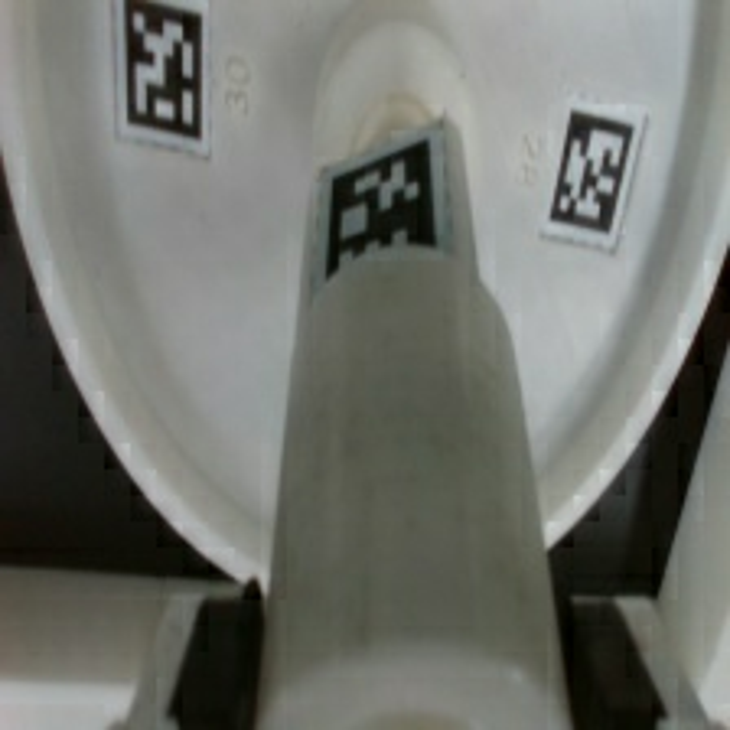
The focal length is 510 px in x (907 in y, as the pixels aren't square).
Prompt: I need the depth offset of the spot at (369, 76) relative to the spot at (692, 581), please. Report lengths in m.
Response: -0.048

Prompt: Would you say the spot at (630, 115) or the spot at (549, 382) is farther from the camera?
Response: spot at (549, 382)

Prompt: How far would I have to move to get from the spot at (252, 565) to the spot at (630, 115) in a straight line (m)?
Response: 0.144

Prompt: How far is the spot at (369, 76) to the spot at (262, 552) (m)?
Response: 0.096

